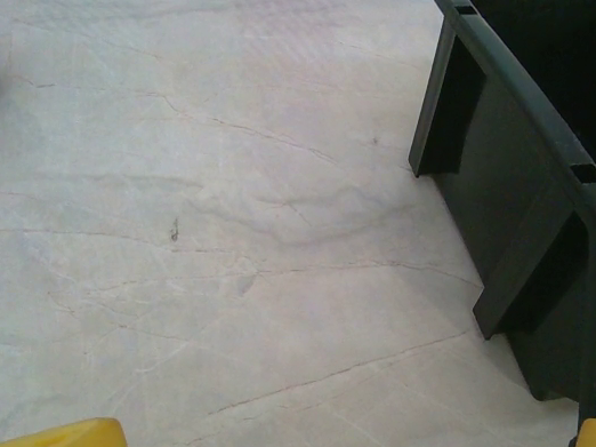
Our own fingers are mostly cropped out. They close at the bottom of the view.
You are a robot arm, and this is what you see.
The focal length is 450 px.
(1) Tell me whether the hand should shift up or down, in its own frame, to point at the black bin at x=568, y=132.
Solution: up
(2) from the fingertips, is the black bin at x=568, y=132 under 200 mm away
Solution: yep
